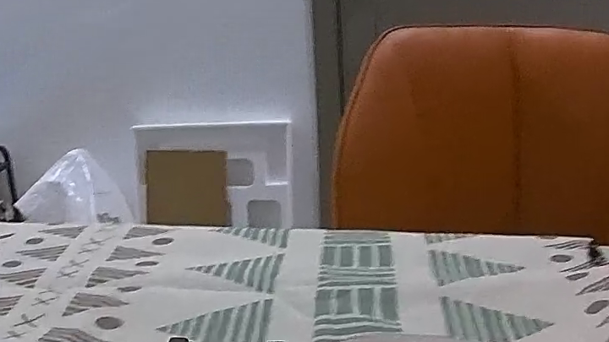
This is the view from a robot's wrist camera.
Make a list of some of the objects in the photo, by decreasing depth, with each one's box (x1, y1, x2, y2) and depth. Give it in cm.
- brown cardboard piece: [145, 150, 230, 226]; 182.1 cm
- white foam frame: [132, 121, 293, 227]; 176.1 cm
- white plastic bag: [16, 149, 134, 225]; 171.5 cm

